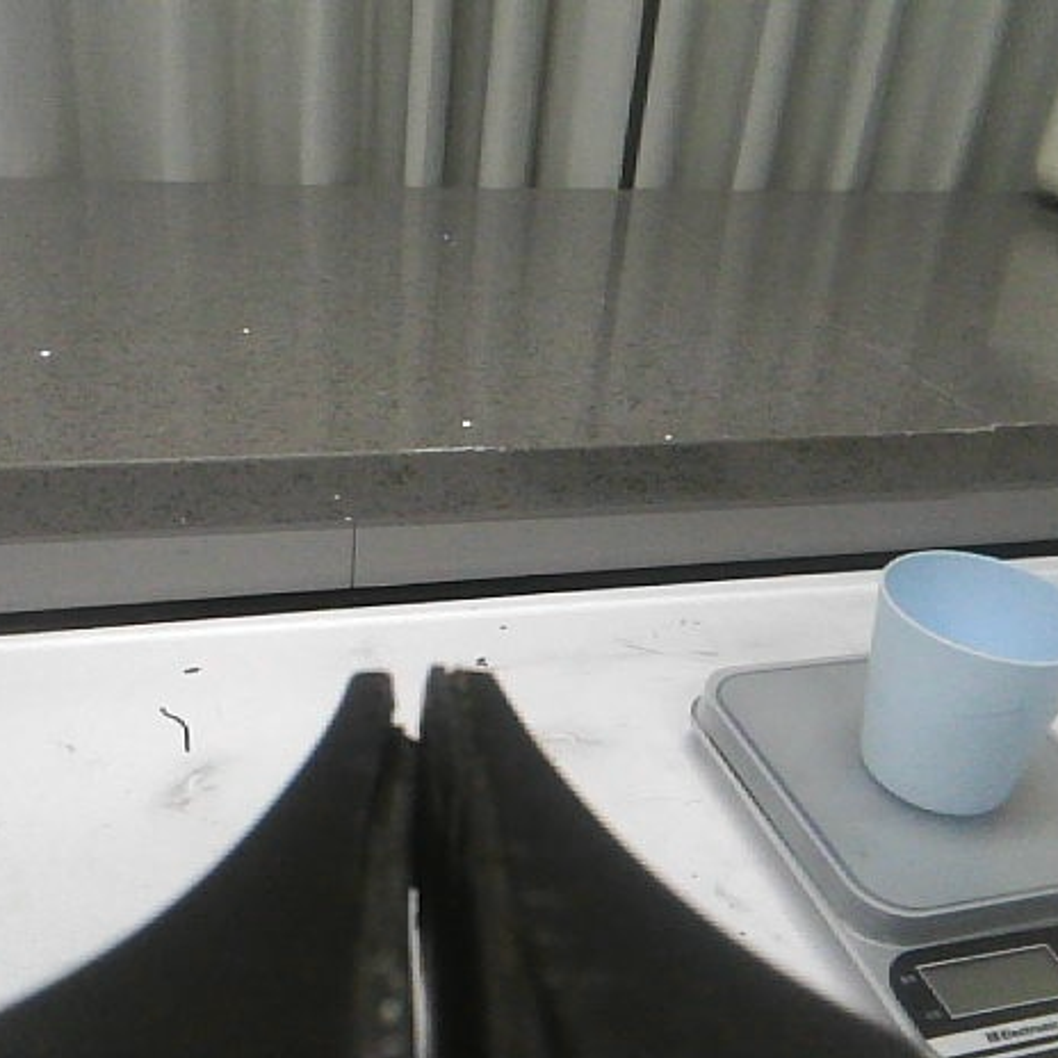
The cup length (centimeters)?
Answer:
About 10.2 centimetres.
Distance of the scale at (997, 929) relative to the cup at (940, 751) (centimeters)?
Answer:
Close to 6.5 centimetres.
